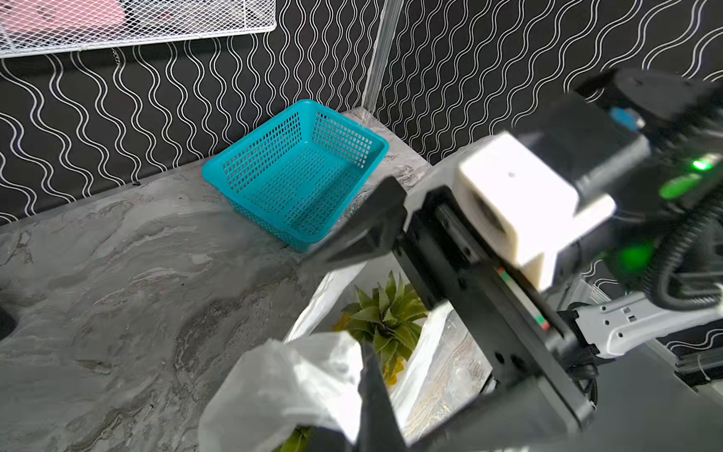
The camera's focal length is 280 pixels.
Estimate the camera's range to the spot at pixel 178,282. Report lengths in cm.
The spot at pixel 178,282 sits about 48.3 cm away.
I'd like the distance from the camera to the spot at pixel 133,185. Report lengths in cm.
56.5 cm.
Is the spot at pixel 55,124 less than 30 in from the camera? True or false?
True
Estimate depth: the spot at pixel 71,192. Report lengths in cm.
Maybe 51.7 cm.
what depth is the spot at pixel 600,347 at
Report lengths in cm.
Close to 38.8 cm.
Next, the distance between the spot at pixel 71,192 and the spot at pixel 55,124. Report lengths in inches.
It's about 5.2 in.
